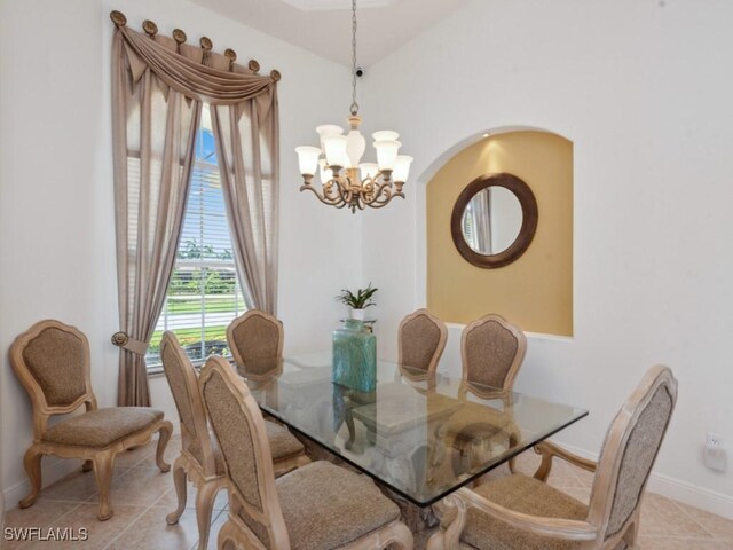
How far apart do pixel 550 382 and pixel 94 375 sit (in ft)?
11.2

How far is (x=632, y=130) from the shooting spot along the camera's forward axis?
2539 millimetres

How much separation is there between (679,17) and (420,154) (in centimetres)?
210

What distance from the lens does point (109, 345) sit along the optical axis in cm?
299

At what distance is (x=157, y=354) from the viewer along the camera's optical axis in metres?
3.38

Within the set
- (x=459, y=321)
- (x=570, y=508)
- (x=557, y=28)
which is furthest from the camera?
(x=459, y=321)

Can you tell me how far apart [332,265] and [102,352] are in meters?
2.31

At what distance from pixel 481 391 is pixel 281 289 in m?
2.38

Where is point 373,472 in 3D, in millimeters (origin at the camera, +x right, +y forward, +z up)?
(26, 1387, -703)

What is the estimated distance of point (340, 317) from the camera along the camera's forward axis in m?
4.51

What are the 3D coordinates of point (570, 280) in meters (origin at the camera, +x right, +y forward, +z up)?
(1.58, 3.01, -0.04)

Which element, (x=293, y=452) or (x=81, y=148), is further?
(x=81, y=148)

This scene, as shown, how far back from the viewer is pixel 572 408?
196cm

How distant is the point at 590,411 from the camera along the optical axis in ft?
9.11

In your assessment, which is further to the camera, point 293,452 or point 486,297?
point 486,297

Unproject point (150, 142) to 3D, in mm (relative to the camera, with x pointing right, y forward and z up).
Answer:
(-1738, 3139, 1065)

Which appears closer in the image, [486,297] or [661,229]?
[661,229]

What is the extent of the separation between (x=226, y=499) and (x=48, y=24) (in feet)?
10.7

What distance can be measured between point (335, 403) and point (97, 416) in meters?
1.54

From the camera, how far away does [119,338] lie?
9.69 ft

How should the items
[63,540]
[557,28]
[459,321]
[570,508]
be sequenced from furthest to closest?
[459,321] > [557,28] > [63,540] > [570,508]

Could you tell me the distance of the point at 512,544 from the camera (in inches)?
49.9

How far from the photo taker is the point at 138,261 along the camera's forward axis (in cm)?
307
